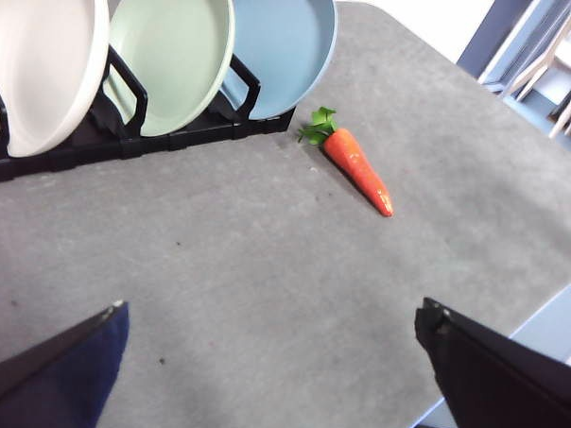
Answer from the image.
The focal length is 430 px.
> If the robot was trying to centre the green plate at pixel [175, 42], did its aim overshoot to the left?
no
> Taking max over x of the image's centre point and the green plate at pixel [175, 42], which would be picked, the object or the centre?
the centre
